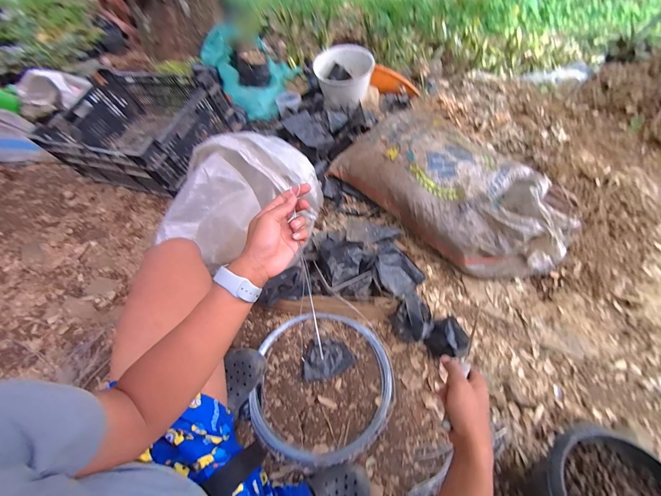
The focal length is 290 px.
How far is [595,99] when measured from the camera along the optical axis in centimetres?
168.9

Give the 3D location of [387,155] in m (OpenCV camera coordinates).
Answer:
(0.185, -0.298, 0.926)

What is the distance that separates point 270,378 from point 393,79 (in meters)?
1.752

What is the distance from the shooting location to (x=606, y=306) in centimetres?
90.5

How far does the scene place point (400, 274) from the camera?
2.778ft

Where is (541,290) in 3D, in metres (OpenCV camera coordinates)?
(0.688, 0.139, 0.935)

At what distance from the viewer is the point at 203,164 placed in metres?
0.789

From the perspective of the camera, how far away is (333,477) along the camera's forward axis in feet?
1.946

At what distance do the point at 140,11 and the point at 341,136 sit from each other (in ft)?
3.832

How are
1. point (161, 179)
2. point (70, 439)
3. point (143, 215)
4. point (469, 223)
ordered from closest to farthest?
point (70, 439)
point (469, 223)
point (161, 179)
point (143, 215)

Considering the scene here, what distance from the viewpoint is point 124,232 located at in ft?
3.183

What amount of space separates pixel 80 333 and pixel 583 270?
4.967ft

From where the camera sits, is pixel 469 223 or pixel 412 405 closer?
pixel 412 405

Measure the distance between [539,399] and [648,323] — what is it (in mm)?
473

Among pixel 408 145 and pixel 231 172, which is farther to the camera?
pixel 408 145

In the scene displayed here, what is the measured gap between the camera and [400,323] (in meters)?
0.777

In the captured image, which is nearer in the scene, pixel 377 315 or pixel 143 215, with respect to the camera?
pixel 377 315

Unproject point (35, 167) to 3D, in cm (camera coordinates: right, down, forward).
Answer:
(-142.6, -39.0, 139.2)

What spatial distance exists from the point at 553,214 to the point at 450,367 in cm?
69.1

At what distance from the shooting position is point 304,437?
2.208 feet

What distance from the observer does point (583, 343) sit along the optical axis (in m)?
0.826

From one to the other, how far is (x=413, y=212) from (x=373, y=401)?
53.8 centimetres

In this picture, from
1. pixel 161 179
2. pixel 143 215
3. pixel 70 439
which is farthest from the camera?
pixel 143 215
